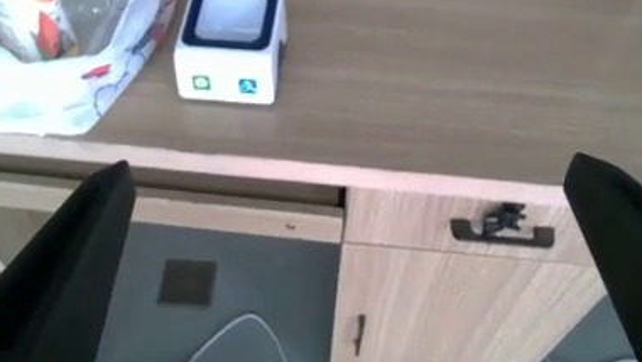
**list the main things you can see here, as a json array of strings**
["desk", "plastic bag", "white device with a dark blue rim", "drawer", "cabinet door", "black handles", "cable", "gripper fingers"]

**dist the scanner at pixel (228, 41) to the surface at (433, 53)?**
about 22.9 cm

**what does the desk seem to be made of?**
it looks like wood or a wood-effect laminate.

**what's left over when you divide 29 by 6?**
5

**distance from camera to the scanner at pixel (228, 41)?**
about 53.2 cm

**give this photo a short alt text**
robot gripper over a desk with a drawer and cabinet

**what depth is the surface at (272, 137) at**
about 52.3 cm

